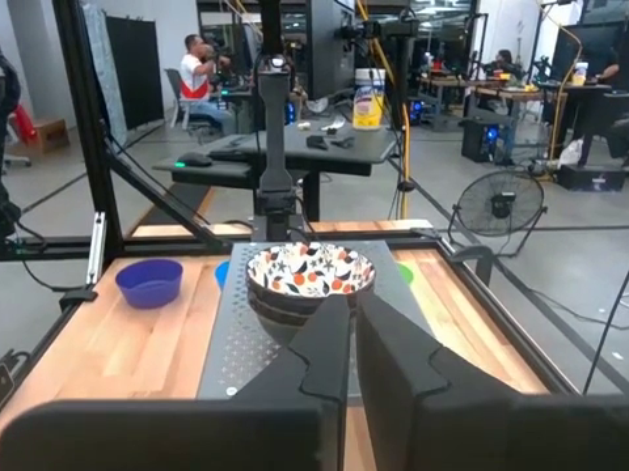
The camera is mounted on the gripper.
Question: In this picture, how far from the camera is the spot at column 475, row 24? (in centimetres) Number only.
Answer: 555.5

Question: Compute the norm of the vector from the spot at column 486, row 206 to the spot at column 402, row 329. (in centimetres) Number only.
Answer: 301.8

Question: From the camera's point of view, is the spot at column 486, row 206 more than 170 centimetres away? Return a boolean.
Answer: True

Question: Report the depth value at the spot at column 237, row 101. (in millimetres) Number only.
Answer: 3496

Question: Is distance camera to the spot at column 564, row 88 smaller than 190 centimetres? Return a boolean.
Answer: False

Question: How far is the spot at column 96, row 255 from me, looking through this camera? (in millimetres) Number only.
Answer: 848

